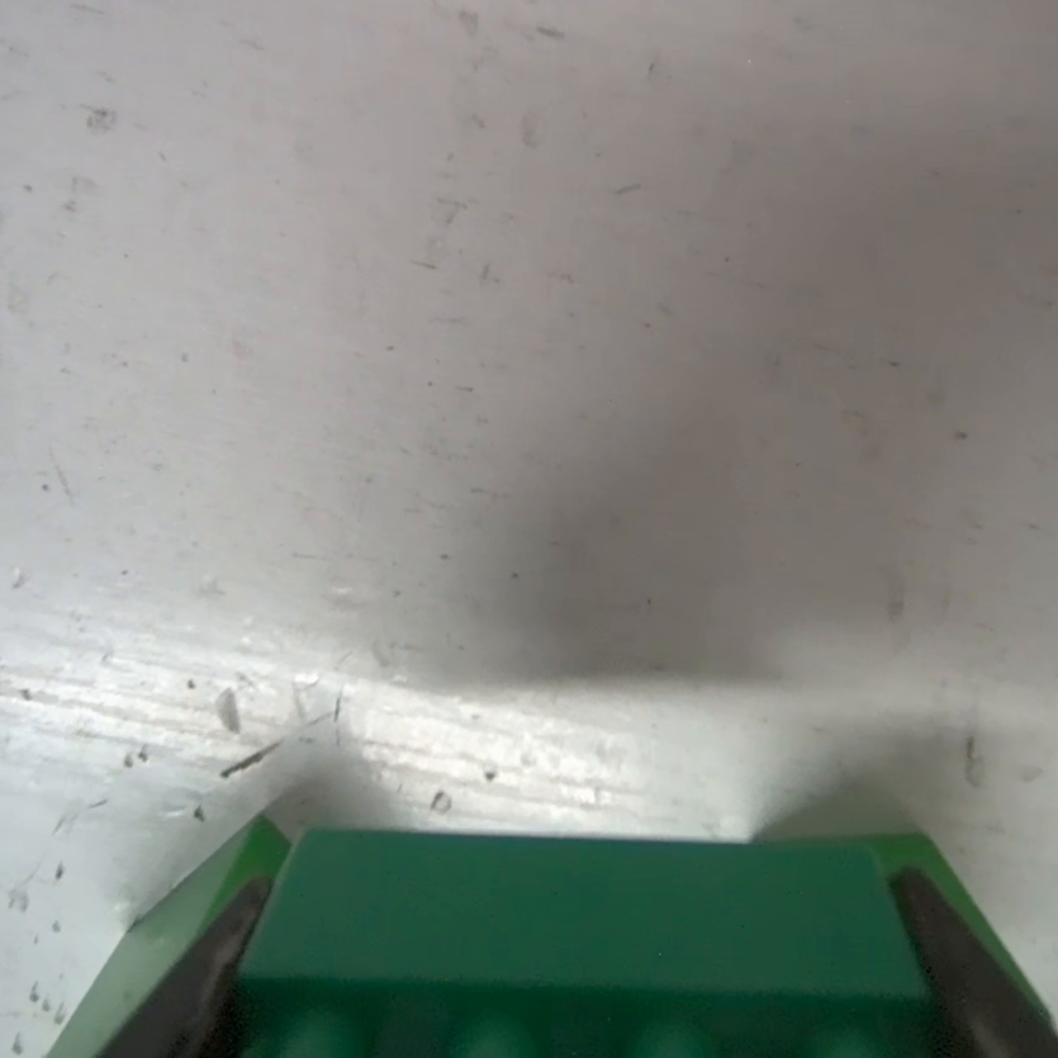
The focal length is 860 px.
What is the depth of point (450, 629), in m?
0.14
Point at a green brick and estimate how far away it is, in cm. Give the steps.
Location: (527, 1018)
Opposite edges: (243, 1015), (930, 1015)
Size in the image = 930 - 243 = 687 px
Actual size: about 5.8 cm
Depth = focal length * actual size / size in the image = 860 * 5.8 / 687 = 7.3 cm
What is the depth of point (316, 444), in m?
0.13
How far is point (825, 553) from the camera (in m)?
0.14
